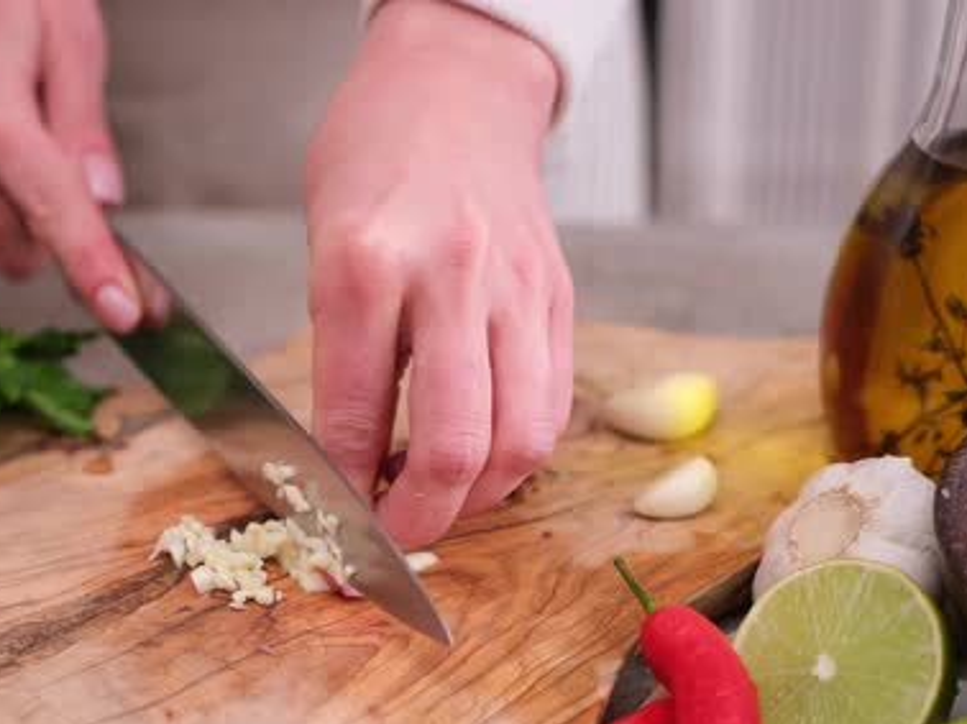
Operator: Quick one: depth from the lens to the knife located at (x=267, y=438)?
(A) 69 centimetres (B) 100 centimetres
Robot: A
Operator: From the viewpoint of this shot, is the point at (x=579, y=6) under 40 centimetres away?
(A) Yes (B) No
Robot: B
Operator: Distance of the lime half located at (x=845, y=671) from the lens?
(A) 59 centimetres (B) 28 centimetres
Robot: A
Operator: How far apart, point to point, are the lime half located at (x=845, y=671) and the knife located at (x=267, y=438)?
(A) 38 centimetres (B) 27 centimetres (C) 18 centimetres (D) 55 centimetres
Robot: C
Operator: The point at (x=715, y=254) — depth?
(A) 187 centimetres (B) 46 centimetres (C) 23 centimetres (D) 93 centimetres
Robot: D
